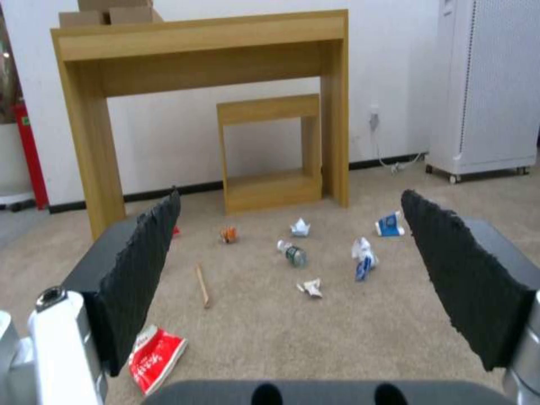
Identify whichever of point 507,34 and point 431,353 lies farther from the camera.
Point 507,34, I'd say.

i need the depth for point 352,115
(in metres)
Point 352,115 sits about 2.10 m away.

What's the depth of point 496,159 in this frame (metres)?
It's about 1.68 m away.

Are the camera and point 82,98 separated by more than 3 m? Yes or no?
No.

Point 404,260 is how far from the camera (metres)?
Roughly 1.04 m from the viewpoint.

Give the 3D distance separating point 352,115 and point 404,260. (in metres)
My estimate is 1.26 m.

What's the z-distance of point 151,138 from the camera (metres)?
Somewhere near 1.91 m.

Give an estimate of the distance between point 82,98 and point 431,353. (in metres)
Straight line: 1.61 m.

